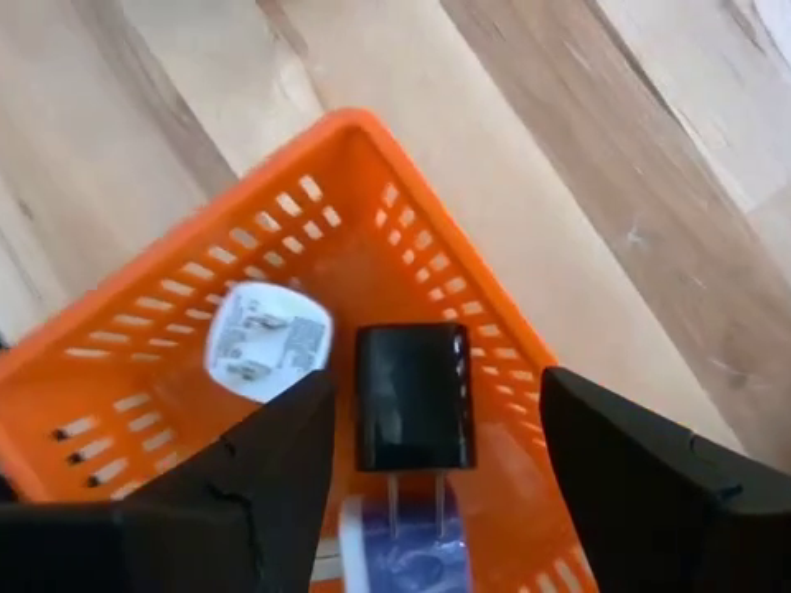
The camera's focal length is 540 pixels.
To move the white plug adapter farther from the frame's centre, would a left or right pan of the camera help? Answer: Right.
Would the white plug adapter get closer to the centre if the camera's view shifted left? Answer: Yes.
